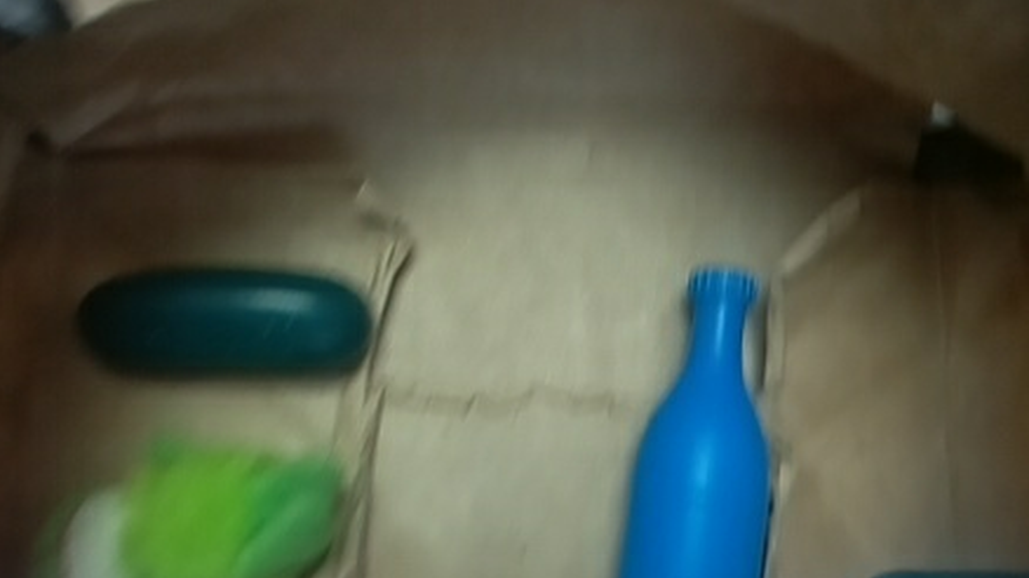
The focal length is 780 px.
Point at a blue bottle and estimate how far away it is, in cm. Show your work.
Position in the image: (694, 532)
Endpoints: (627, 498), (769, 517)
Apparent size = √((769 - 627)² + (517 - 498)²) = 143 px
Actual size ≈ 3.3 cm
Depth = focal length × actual size / apparent size = 780 × 3.3 / 143 = 18.0 cm
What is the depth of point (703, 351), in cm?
18.9
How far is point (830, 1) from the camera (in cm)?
14.5
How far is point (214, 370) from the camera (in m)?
0.194
